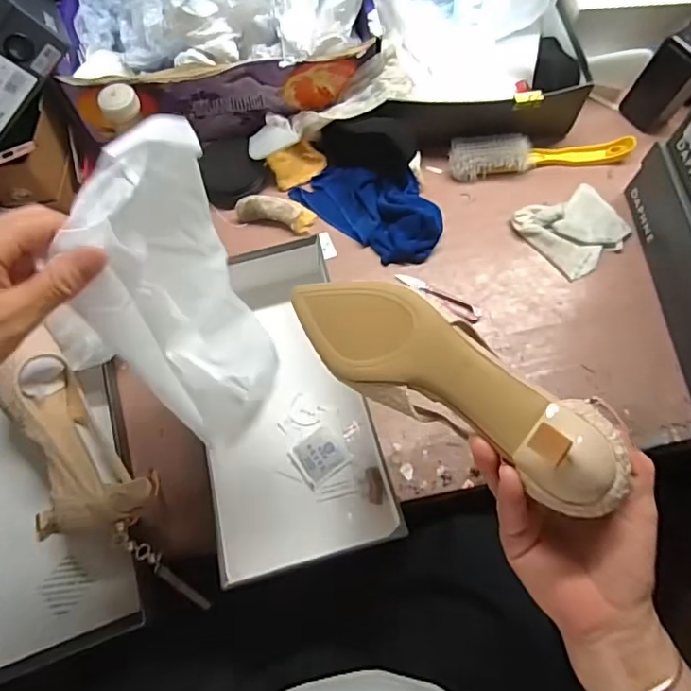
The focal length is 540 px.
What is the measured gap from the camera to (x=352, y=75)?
2.074 ft

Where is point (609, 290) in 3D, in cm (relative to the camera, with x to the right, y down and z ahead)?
(30.0, -7.3, 64.5)

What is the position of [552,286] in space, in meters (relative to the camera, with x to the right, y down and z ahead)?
(0.239, -0.078, 0.650)

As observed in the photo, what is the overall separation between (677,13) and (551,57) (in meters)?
0.168

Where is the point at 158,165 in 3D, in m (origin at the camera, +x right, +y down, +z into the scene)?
(-0.133, -0.128, 0.354)

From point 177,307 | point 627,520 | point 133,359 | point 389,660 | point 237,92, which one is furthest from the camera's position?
point 237,92

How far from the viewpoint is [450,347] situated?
35.6 centimetres

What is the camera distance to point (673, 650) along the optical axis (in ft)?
1.222

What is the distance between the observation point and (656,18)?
66.6cm

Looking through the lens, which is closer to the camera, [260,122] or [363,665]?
[363,665]

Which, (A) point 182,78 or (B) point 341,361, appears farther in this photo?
(A) point 182,78

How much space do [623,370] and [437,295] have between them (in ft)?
0.674

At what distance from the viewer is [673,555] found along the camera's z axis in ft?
2.722

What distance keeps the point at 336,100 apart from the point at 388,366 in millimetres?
447

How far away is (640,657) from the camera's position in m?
0.367

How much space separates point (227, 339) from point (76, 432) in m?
0.260

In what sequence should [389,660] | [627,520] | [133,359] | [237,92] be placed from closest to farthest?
1. [133,359]
2. [627,520]
3. [389,660]
4. [237,92]

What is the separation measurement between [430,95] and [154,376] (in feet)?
1.780

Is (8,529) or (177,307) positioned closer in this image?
(177,307)

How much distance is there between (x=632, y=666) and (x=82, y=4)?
0.848m

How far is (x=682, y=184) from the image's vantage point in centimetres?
57.7

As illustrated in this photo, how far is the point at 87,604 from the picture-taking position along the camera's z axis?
54.1 cm

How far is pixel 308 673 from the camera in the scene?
1.732ft
